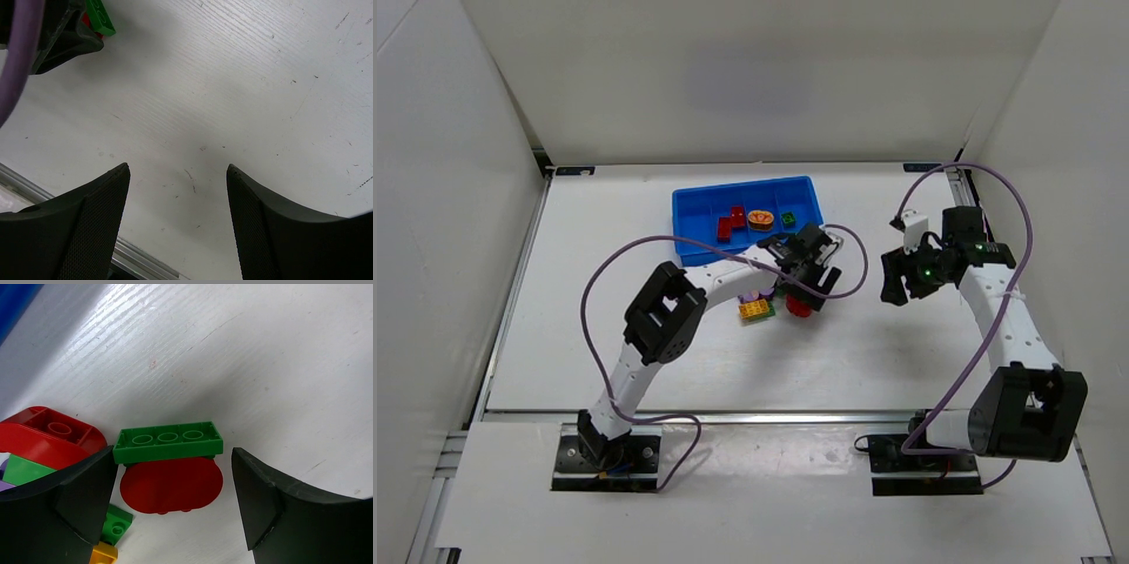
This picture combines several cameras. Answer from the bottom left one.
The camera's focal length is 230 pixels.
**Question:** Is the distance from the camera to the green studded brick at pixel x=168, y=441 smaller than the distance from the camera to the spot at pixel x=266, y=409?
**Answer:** yes

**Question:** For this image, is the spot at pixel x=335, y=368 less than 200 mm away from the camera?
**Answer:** yes

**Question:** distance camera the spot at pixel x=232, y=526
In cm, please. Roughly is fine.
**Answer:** approximately 20 cm

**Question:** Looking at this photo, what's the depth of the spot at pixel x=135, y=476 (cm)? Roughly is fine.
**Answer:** approximately 14 cm

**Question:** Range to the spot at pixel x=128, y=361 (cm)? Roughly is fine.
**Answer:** approximately 14 cm

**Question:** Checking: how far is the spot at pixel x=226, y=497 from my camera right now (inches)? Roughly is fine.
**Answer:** approximately 7 in

